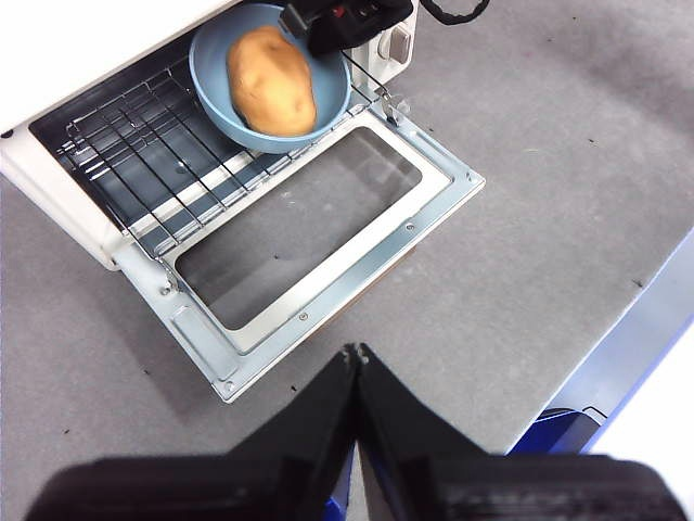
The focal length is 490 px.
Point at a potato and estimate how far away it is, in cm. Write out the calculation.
Location: (271, 81)
Edge pixels: (230, 89), (310, 75)
Apparent size = √((310 − 230)² + (89 − 75)²) = 81 px
Actual size ≈ 6.7 cm
Depth = focal length × actual size ÷ apparent size = 490 × 6.7 ÷ 81 = 40.5 cm
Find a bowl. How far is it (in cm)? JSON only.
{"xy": [215, 78], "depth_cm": 41.6}
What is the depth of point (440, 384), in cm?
41.0
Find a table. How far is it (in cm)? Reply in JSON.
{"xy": [522, 164], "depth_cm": 50.4}
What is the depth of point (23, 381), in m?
0.416
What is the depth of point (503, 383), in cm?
40.9
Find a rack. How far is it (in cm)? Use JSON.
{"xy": [141, 148], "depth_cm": 48.6}
